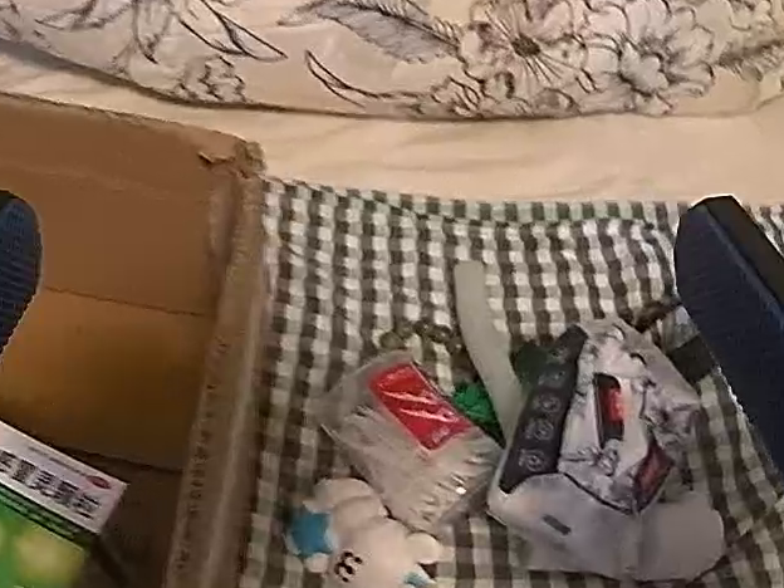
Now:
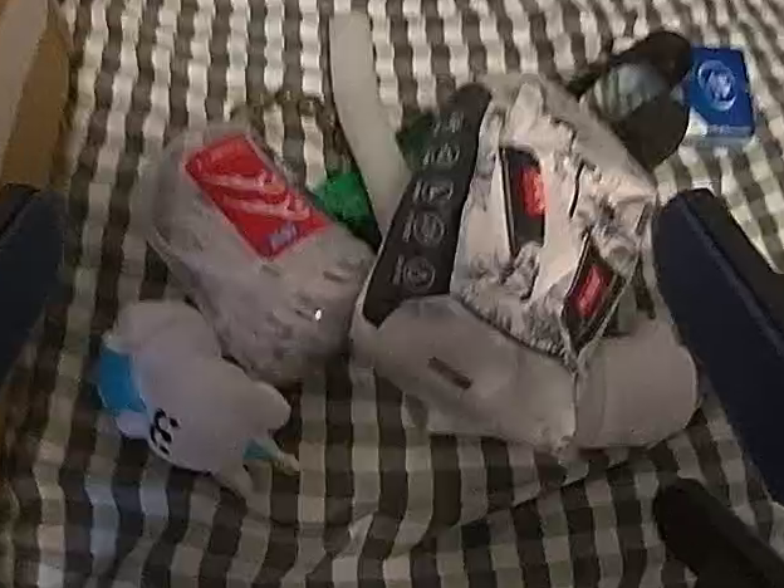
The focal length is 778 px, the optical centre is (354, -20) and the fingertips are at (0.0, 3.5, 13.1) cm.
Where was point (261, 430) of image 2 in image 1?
[419, 566]
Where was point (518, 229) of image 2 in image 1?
[605, 429]
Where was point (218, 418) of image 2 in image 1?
[392, 558]
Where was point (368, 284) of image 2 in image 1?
[502, 467]
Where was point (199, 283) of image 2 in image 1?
[365, 464]
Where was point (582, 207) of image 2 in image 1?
[647, 413]
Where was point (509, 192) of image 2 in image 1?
[599, 404]
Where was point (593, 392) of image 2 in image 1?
[648, 541]
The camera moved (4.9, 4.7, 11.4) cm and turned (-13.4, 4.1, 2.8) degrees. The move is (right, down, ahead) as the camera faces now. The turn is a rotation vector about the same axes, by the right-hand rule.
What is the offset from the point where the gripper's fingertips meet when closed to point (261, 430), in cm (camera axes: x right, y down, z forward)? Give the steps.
Match in image 1: (419, 566)
Lens distortion: too large to triangulate
Depth by eye ≈ 22.0 cm
Right of the camera ≈ -3.0 cm
Down from the camera ≈ 14.5 cm
Offset = (right, down, depth) - fingertips = (-3.0, 14.5, 22.0) - (0.0, 3.5, 13.1) = (-3.0, 11.0, 8.9) cm
Between the fingers? no
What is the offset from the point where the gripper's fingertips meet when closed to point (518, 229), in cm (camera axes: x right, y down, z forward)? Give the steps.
Match in image 1: (605, 429)
Lens distortion: too large to triangulate
Depth by eye ≈ 23.4 cm
Right of the camera ≈ 5.2 cm
Down from the camera ≈ 7.9 cm
Offset = (right, down, depth) - fingertips = (5.2, 7.9, 23.4) - (0.0, 3.5, 13.1) = (5.2, 4.4, 10.3) cm
Between the fingers? no
